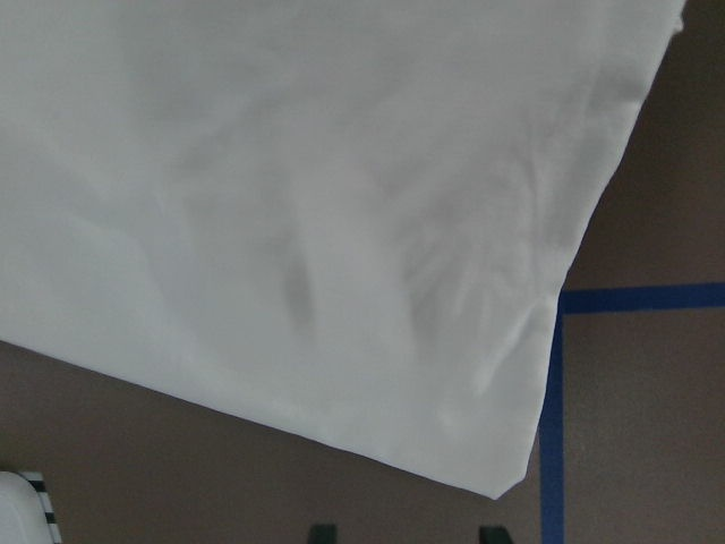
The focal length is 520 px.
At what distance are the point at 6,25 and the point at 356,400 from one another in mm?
217

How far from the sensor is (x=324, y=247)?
0.222 m

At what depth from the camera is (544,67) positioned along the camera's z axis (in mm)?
192

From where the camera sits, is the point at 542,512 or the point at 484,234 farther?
the point at 542,512

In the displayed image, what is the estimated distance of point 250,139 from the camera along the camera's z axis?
0.699 feet

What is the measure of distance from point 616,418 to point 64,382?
259 millimetres

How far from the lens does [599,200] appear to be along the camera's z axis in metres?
0.209

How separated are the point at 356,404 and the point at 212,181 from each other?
0.381 ft

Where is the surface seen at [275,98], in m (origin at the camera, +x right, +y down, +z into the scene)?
(-0.035, -0.068, 0.207)

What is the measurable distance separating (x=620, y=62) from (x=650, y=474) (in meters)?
0.177

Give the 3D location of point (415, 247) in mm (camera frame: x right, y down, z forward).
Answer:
(21, -9, 218)

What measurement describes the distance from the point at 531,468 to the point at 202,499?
162mm

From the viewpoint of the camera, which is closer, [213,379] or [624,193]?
[624,193]

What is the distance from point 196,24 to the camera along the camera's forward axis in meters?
0.205

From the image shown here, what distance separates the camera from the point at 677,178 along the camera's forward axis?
8.04 inches

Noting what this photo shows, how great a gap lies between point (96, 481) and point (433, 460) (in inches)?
6.81

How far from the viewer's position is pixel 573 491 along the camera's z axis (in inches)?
9.51

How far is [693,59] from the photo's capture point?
0.194 metres

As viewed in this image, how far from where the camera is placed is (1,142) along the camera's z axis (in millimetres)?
226

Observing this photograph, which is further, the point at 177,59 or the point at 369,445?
the point at 369,445

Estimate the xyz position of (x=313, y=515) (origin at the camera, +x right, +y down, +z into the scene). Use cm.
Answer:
(-2.5, 12.1, 25.9)
